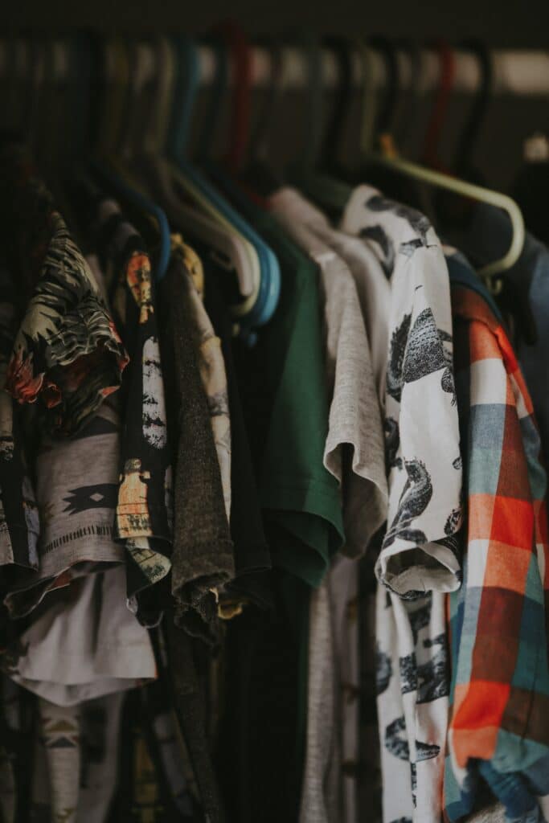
Measured point to point, the cream hanger near (203, 206) and the beige garment near (209, 368) are sixteen centimetres apart.
As the crow flies, the black garment near (192, 465) to the spot at pixel (214, 368) is nine centimetres.
Taking depth into account, the yellow hanger near (472, 195) and the spot at pixel (6, 612) are forty-four centimetres apart.
The yellow hanger near (472, 195) appears at a camera distance of ninety centimetres.
In camera coordinates, the black garment near (192, 465) has a depth of seventy-six centimetres.
